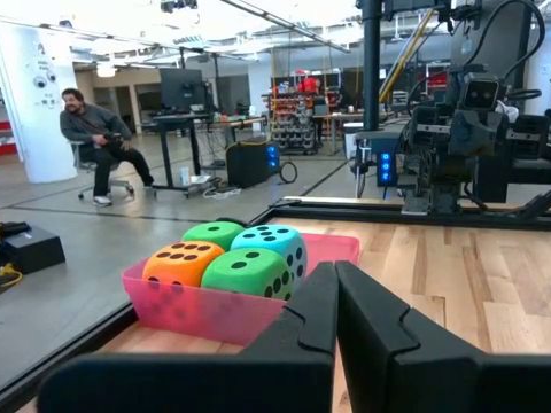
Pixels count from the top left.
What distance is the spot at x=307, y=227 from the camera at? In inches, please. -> 29.8 inches.
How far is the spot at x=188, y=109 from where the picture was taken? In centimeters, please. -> 424.4 centimeters.
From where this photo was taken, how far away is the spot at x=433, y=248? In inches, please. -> 23.8 inches.
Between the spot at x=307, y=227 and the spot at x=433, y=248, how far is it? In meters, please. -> 0.253 meters.
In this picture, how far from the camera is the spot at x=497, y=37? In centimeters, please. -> 77.4 centimeters.
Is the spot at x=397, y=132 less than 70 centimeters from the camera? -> Nope.
